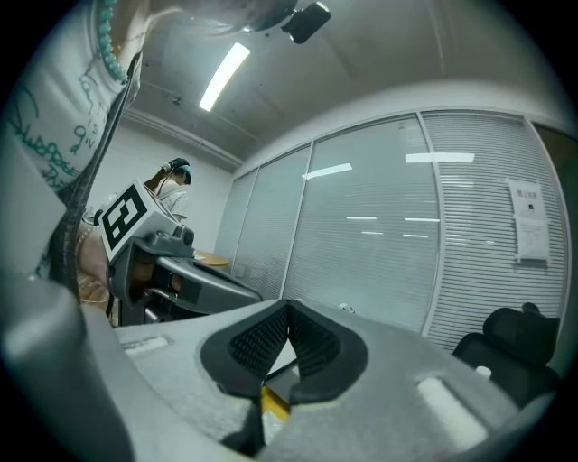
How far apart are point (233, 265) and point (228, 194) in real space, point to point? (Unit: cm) 178.9 centimetres
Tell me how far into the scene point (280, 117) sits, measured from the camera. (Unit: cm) 227.4 centimetres
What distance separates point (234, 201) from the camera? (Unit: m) 2.594 metres
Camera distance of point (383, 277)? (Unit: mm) 708 millimetres
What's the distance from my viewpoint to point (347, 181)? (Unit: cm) 103.0 centimetres
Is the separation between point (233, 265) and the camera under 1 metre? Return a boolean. false
